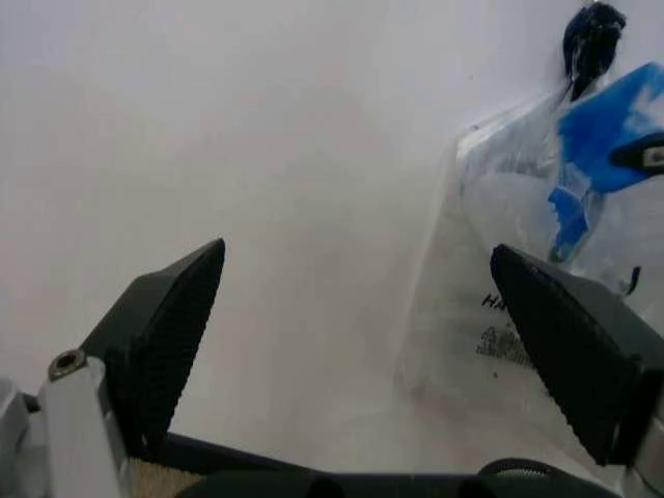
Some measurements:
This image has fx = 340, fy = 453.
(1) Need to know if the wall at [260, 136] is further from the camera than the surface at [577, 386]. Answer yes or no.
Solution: yes
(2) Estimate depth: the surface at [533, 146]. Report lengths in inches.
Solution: 17.0in
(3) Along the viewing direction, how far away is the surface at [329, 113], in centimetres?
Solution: 43.7cm
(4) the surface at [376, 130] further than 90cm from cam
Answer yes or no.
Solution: no
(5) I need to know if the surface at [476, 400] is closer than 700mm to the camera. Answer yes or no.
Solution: yes
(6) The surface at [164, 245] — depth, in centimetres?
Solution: 48.3cm
